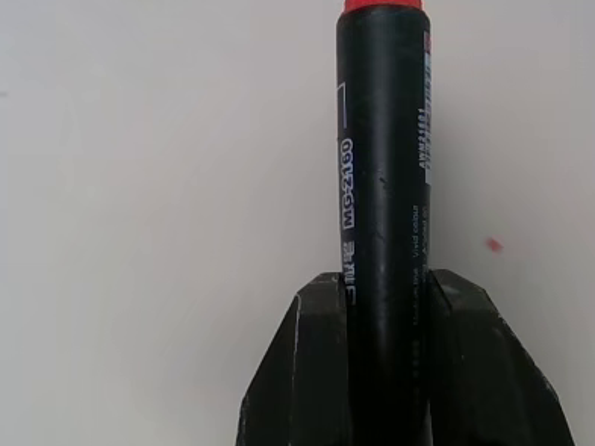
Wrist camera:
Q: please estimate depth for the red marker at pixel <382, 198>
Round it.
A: From the lens, the red marker at pixel <382, 198> is about 0.10 metres away.
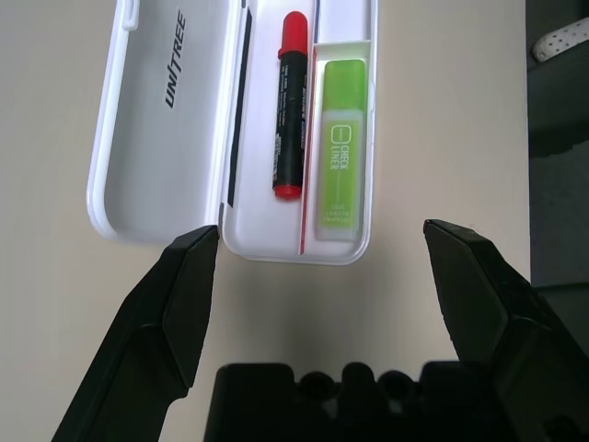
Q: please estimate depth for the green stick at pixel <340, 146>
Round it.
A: From the lens, the green stick at pixel <340, 146> is about 0.21 metres away.
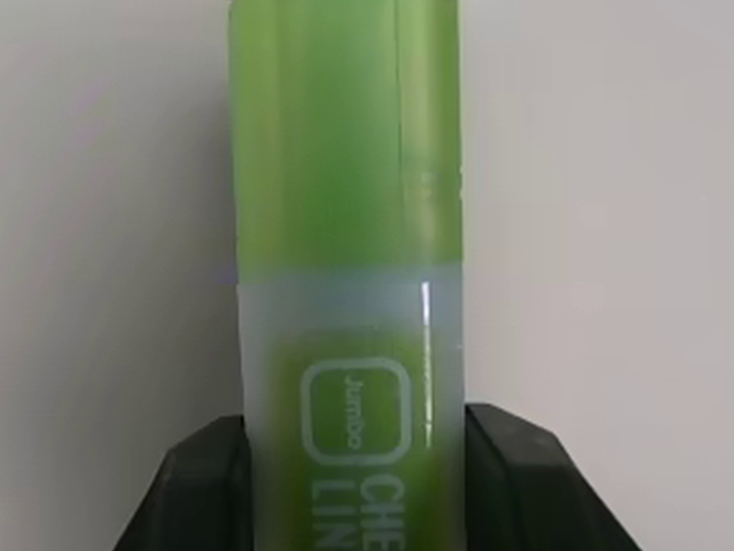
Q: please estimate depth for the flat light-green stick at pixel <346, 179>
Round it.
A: From the lens, the flat light-green stick at pixel <346, 179> is about 0.11 metres away.
